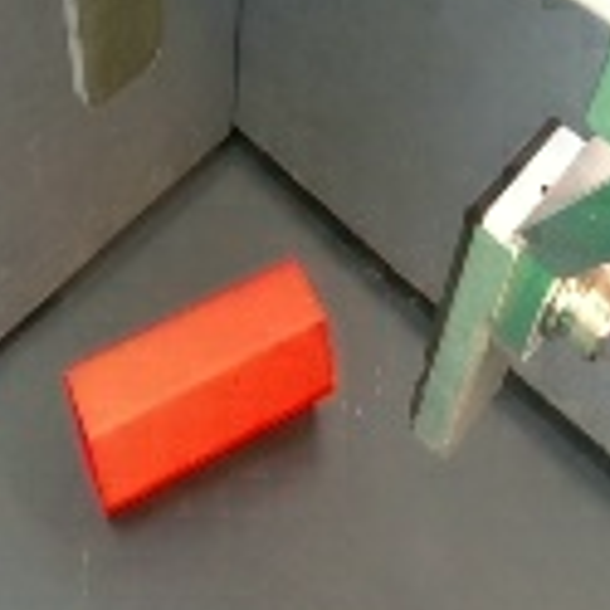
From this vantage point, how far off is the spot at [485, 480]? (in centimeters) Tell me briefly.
The spot at [485, 480] is at a depth of 33.0 centimeters.

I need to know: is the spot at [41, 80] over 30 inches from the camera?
Nope

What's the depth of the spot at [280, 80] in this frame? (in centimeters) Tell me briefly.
The distance from the camera to the spot at [280, 80] is 40.0 centimeters.

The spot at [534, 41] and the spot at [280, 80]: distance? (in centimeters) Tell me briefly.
Taking depth into account, the spot at [534, 41] and the spot at [280, 80] are 12.3 centimeters apart.

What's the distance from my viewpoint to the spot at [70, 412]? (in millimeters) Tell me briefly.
Looking through the camera, the spot at [70, 412] is about 328 millimeters away.

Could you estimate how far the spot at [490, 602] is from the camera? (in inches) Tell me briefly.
The camera sees the spot at [490, 602] at a depth of 12.0 inches.

